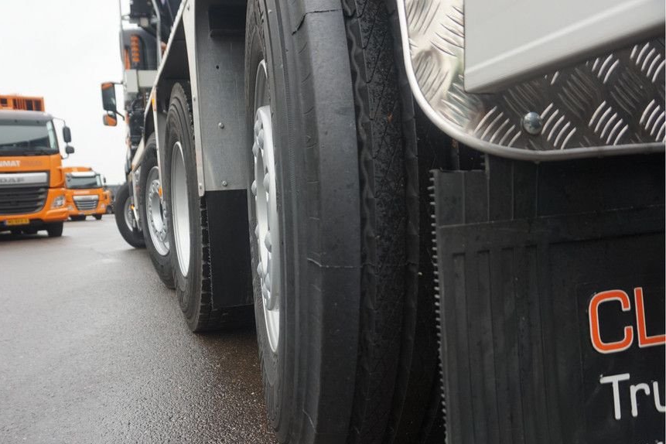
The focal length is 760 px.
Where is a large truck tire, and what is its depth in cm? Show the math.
Pixel: (191, 223)
Edge pixels: (172, 88), (207, 330)
Apparent span = sqrt((207 - 172)**2 + (330 - 88)**2) = 245 px
Real span ~ 100.0 cm
Depth = focal length * real span / apparent span = 760 * 100.0 / 245 = 310.2 cm
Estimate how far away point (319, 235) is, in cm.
210.0
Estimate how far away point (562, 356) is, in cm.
196.6
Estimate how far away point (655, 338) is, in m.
1.966
